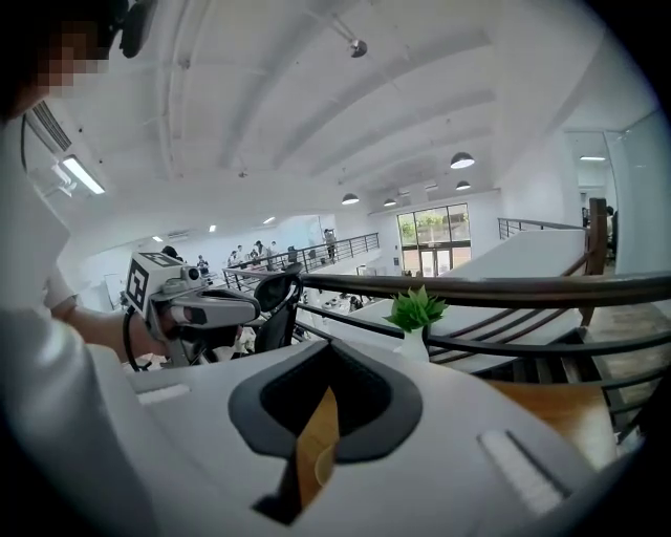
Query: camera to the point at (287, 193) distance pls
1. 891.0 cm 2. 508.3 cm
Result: 2
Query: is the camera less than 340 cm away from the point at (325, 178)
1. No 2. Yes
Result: 1
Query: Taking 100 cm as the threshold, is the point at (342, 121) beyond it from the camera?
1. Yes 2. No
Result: 1
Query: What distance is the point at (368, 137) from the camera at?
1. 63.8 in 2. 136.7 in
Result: 2
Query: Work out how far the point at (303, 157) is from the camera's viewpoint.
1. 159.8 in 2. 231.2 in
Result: 1
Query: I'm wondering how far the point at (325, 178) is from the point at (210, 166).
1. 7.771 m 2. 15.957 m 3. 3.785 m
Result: 3
